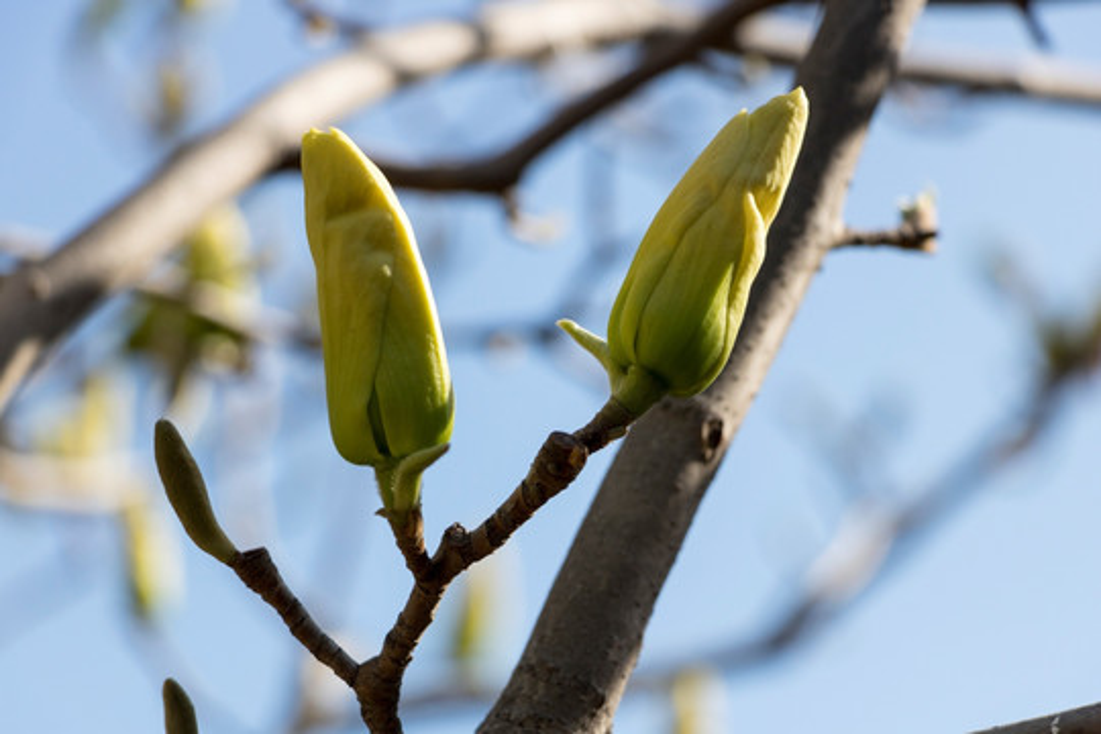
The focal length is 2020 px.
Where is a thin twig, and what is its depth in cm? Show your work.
Pixel: (292, 612)
Endpoints: (239, 553), (353, 682)
Apparent size = sqrt((353 - 239)^2 + (682 - 553)^2) = 172 px
Physical size: about 3.0 cm
Depth = focal length * physical size / apparent size = 2020 * 3.0 / 172 = 35.2 cm
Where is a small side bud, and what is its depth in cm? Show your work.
Pixel: (188, 492)
Endpoints: (158, 421), (225, 563)
Apparent size = sqrt((225 - 158)^2 + (563 - 421)^2) = 157 px
Physical size: about 2.6 cm
Depth = focal length * physical size / apparent size = 2020 * 2.6 / 157 = 33.5 cm
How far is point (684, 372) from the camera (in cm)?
33.1
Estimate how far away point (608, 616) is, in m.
0.38
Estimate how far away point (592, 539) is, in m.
0.40
